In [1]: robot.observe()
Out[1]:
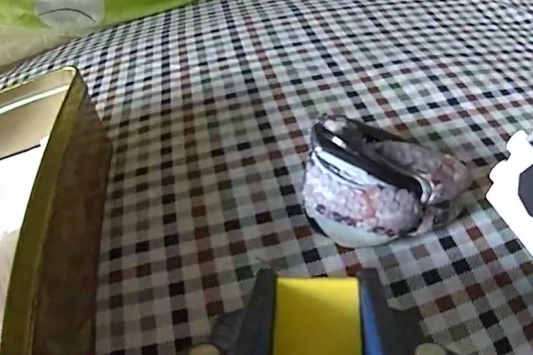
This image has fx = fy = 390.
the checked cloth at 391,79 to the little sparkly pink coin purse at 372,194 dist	12.4 centimeters
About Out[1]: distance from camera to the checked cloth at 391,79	23.4 centimeters
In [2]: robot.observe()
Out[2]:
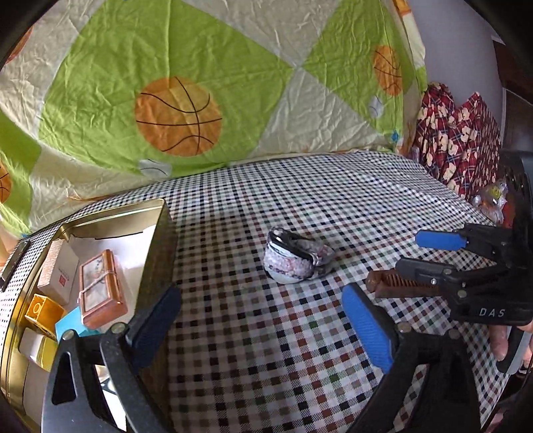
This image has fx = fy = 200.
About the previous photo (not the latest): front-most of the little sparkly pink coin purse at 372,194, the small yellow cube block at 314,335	the small yellow cube block
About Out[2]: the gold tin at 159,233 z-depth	18.1 centimeters
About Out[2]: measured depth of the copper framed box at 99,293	11.7 centimeters
